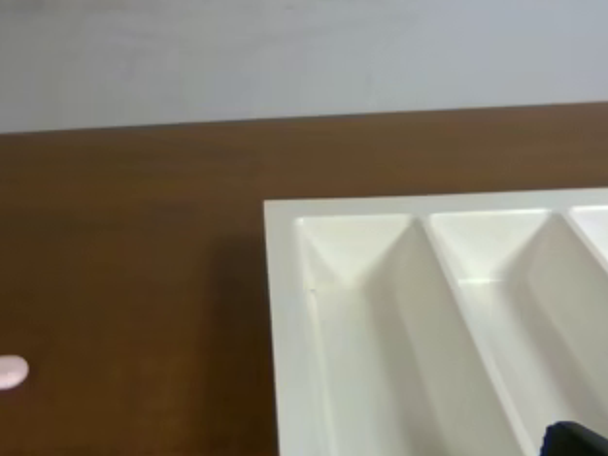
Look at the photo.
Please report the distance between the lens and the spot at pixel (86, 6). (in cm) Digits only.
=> 54.6
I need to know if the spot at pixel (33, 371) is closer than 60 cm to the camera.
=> Yes
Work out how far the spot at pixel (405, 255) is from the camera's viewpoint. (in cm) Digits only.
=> 37.6
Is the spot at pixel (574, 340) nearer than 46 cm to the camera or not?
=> Yes
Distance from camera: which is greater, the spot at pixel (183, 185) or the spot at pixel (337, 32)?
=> spot at pixel (337, 32)
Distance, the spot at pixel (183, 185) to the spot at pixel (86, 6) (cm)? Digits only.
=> 19.3
